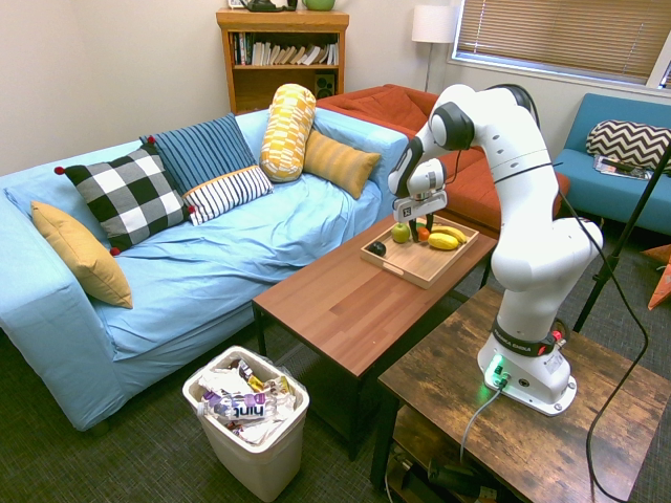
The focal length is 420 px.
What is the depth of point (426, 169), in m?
1.247
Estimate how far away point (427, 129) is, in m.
1.080
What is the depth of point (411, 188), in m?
1.240
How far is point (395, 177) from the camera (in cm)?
124.2
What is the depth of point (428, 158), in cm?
111.0
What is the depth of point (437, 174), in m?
1.249
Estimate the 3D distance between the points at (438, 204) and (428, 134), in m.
0.415
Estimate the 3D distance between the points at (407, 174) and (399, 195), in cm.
9.2
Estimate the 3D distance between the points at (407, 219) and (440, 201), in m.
0.138
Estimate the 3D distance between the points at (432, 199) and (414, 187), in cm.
21.2
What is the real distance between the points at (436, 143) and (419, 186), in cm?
20.1
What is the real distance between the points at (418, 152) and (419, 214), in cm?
36.6
